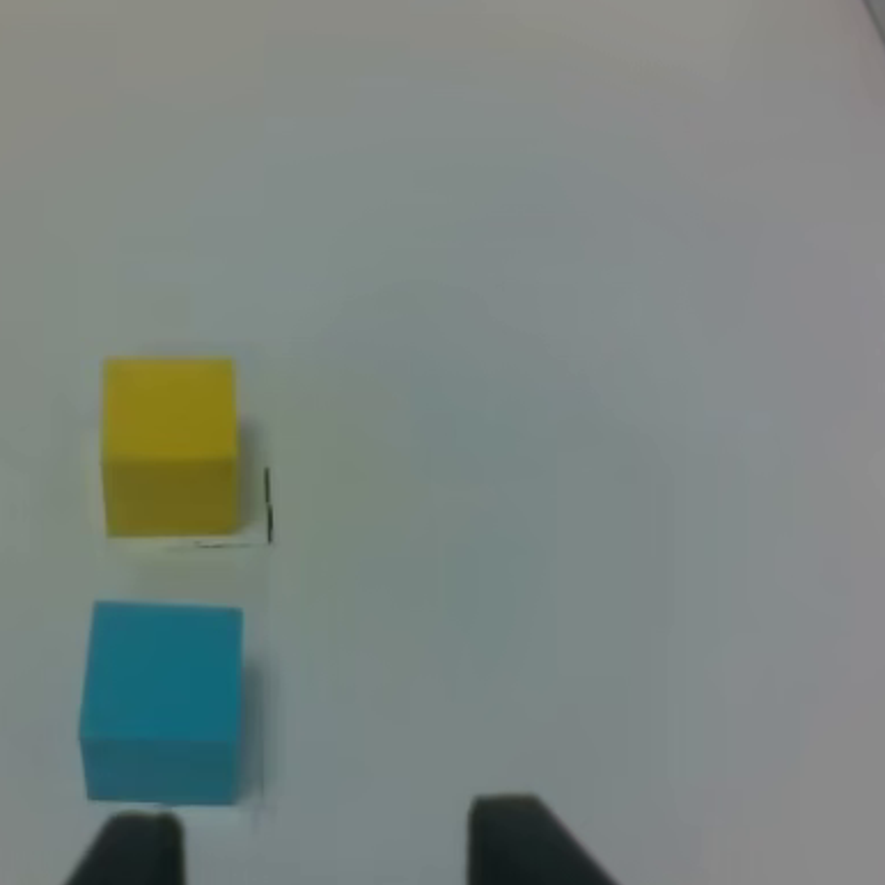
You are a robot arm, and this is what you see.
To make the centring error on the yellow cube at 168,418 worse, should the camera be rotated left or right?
right
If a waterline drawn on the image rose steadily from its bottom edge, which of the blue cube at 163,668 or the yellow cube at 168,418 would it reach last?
the yellow cube
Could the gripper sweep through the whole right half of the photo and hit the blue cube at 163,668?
no
